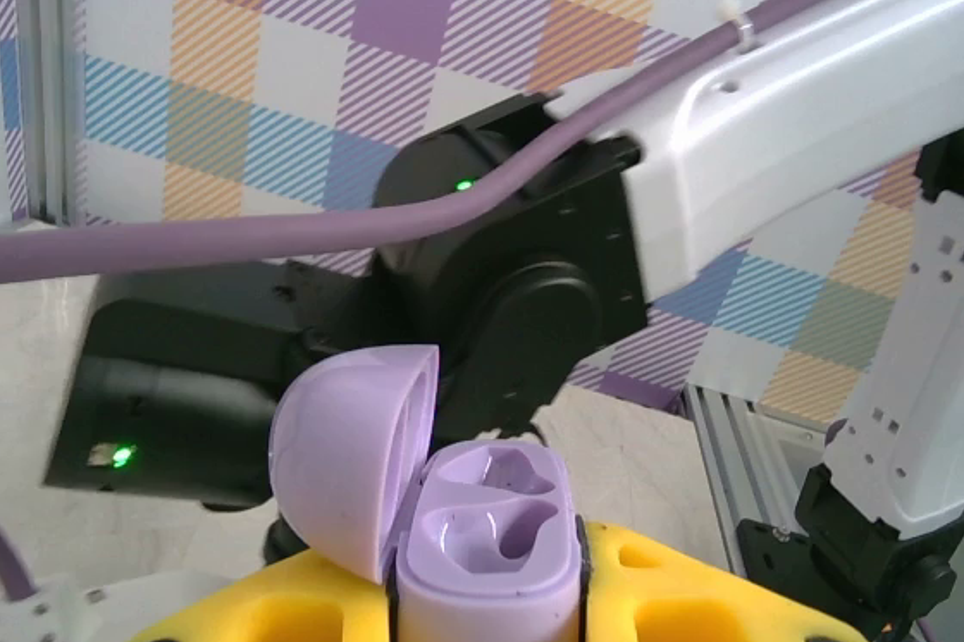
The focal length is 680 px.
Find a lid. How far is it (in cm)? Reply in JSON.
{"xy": [355, 417], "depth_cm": 7.0}
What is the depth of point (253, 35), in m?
0.658
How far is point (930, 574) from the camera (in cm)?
38.9
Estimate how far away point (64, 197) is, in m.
0.734
